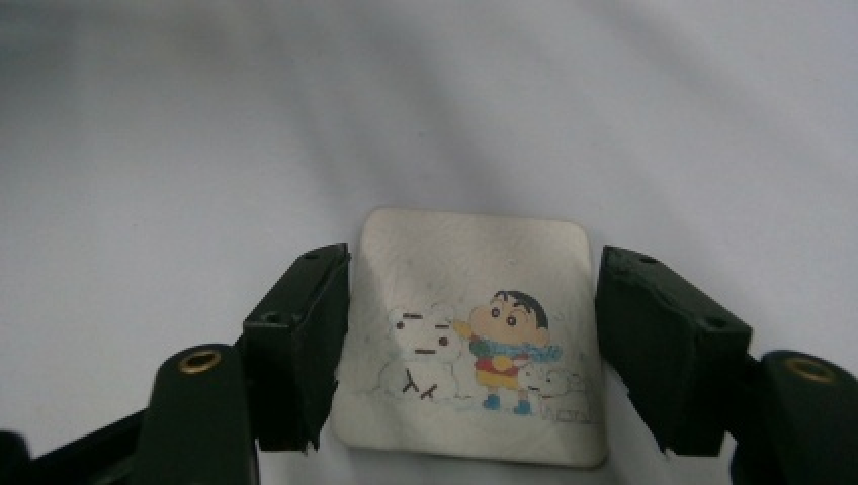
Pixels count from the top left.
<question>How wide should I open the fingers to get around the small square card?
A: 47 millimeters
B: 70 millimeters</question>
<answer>A</answer>
